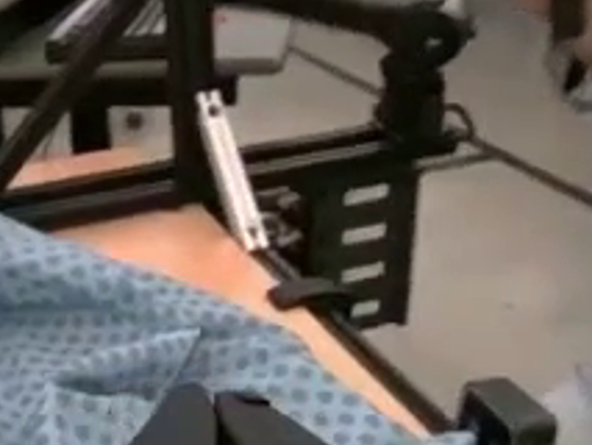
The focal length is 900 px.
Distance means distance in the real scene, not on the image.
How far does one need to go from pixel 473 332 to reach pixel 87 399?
1916 mm

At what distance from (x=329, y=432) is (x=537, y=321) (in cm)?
200.0

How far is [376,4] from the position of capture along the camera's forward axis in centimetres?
93.1

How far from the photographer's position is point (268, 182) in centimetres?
90.4

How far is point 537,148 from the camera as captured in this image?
3.529m

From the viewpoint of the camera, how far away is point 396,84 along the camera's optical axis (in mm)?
964

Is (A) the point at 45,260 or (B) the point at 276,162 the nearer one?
(A) the point at 45,260

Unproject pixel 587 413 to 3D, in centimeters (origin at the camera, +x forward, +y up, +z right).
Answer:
(87.0, -17.3, 25.6)

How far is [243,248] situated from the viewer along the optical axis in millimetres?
784

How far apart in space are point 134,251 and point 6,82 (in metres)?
0.440

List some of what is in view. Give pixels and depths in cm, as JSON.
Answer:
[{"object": "table", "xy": [265, 276], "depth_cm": 74.2}]

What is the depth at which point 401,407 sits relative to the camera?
582mm

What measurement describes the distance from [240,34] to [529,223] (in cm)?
200.0

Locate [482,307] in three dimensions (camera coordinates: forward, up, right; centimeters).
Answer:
(249.2, -22.5, 47.1)

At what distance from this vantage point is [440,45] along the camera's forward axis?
927 mm

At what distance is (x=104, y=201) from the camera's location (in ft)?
2.759

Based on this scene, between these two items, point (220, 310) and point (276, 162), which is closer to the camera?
point (220, 310)

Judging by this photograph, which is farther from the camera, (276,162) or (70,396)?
(276,162)
